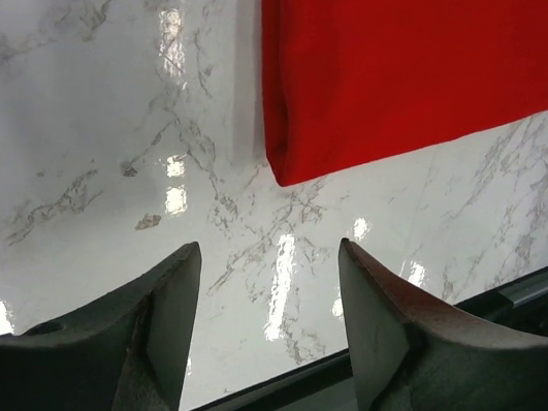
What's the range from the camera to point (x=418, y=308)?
about 8.5 cm
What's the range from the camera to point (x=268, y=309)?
about 23.3 cm
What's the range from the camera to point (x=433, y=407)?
about 6.3 cm
